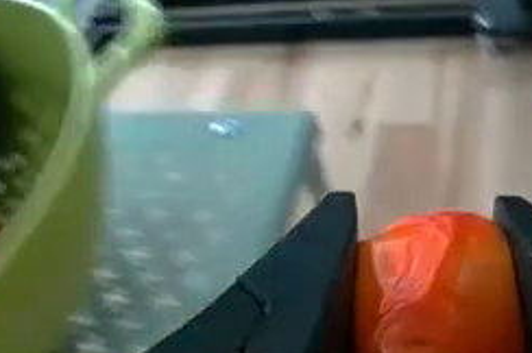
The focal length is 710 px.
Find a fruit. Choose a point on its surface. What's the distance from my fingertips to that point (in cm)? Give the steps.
Where the fingertips would meet: pixel (426, 240), depth: about 11.0 cm
Fruit: pixel (439, 336), depth: about 7.6 cm
Forward = object depth - fingertip depth = 7.6 - 11.0 = -3.4 cm
Right of the fingertips: about -0.2 cm
Down from the fingertips: about 0.5 cm
Straight-line distance = sqrt(forward^2 + right^2 + down^2) = sqrt((-3.4)^2 + (-0.2)^2 + 0.5^2) = 3.4 cm
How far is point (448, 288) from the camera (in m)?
0.078
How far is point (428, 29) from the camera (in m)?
0.521
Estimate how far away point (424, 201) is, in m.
0.408
